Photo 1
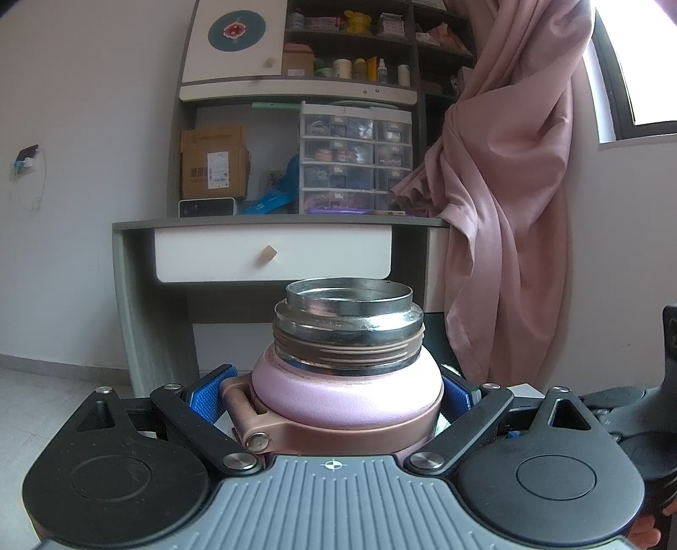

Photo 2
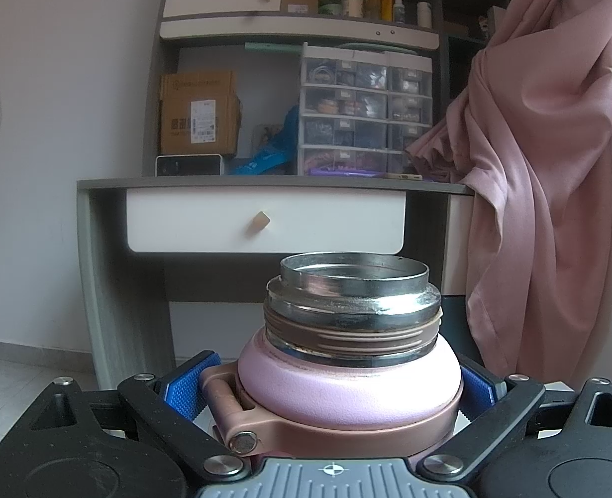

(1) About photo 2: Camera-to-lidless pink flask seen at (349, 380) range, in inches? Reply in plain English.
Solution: Relative to the camera, the lidless pink flask seen at (349, 380) sits at a depth of 3.9 inches.
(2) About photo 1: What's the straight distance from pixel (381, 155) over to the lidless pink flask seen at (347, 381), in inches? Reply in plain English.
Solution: The distance from pixel (381, 155) to the lidless pink flask seen at (347, 381) is 42.2 inches.
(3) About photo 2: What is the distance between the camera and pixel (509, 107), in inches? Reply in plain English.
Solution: The camera is separated from pixel (509, 107) by 31.0 inches.
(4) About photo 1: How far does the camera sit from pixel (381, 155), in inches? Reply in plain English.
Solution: The z-distance from the camera to pixel (381, 155) is 40.7 inches.
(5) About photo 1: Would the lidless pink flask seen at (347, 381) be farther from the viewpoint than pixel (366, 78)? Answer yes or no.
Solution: no
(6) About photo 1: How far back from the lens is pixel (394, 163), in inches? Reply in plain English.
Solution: The depth at pixel (394, 163) is 41.1 inches.
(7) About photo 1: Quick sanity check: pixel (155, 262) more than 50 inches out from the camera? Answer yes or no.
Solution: no
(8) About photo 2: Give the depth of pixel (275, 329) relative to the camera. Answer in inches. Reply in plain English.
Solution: The distance between the lens and pixel (275, 329) is 4.5 inches.
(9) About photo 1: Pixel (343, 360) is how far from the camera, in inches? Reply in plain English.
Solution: Pixel (343, 360) lies at roughly 3.7 inches from the camera.
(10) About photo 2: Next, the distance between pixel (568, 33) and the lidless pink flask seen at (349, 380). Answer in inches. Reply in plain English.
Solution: The distance separating pixel (568, 33) and the lidless pink flask seen at (349, 380) is roughly 37.3 inches.
